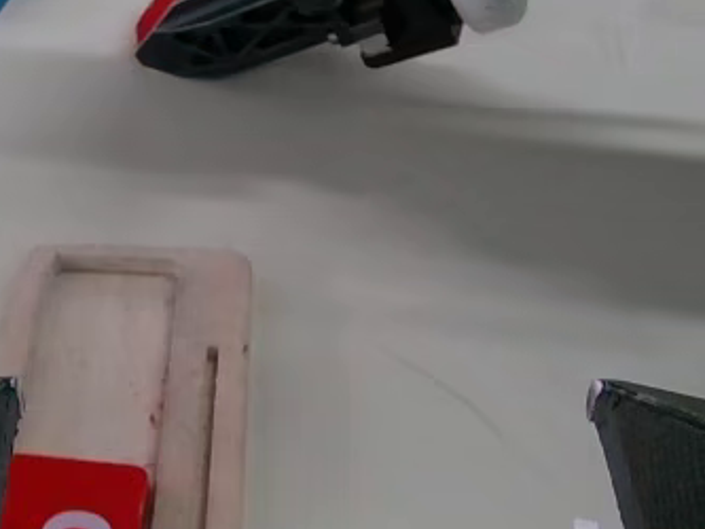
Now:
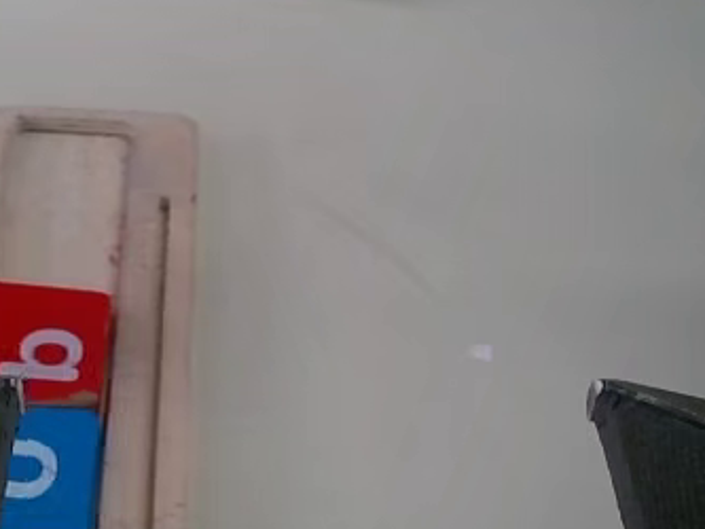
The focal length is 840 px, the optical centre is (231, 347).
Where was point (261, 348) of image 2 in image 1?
[322, 528]
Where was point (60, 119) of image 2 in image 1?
[101, 259]
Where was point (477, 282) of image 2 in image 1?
[577, 444]
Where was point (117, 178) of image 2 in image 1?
[161, 325]
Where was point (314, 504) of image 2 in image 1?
out of view
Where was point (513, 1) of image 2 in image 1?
[602, 112]
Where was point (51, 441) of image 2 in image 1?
out of view
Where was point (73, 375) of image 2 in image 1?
out of view
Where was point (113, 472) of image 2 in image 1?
out of view
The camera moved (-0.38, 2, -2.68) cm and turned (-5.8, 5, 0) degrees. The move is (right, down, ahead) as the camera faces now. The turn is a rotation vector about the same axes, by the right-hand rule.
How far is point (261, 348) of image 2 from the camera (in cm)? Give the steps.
Match in image 1: (322, 528)
Lens distortion: small
Without the rotation = (322, 528) rotated by (5.8, -5, 0) degrees = (247, 440)
Shift in y = 440 - 348 = 92 px
Pixels from centre = 440 - 347 = 93 px
Depth = (focal length · move down - pixels from centre · move ahead) / shift = (840 · 2 - 93 · (-2.68)) / 92 = (1680 - (-249.24)) / 92 = 1929.24 / 92 = 21.0 cm
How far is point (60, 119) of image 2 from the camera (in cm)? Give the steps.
Match in image 1: (101, 259)
Lens distortion: small
Without the rotation = (101, 259) rotated by (5.8, -5, 0) degrees = (22, 169)
Shift in y = 169 - 119 = 50 px
Pixels from centre = 169 - 347 = -178 px
Depth = (focal length · move down - pixels from centre · move ahead) / shift = (840 · 2 - (-178) · (-2.68)) / 50 = (1680 - 477.04) / 50 = 1202.96 / 50 = 24.1 cm
